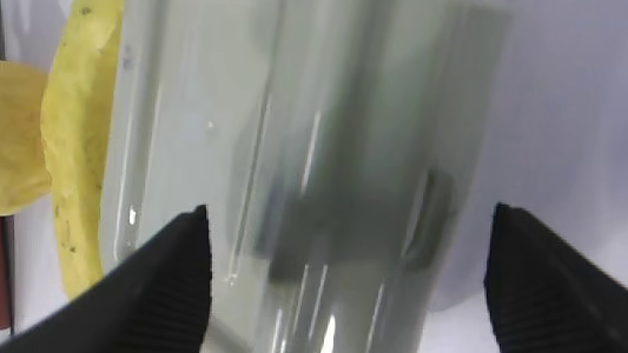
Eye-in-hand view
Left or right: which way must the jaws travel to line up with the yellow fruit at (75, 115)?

left

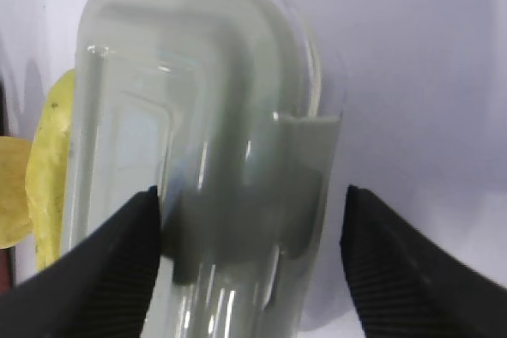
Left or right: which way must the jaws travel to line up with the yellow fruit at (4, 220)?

left

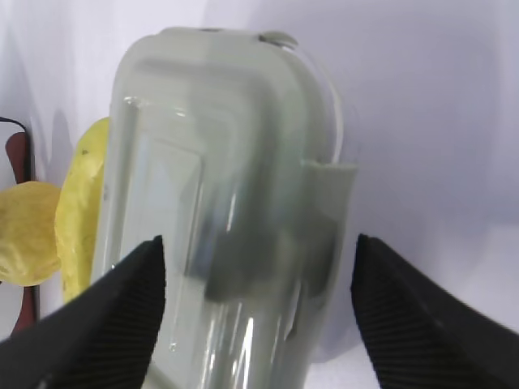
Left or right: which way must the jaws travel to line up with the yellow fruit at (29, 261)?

left

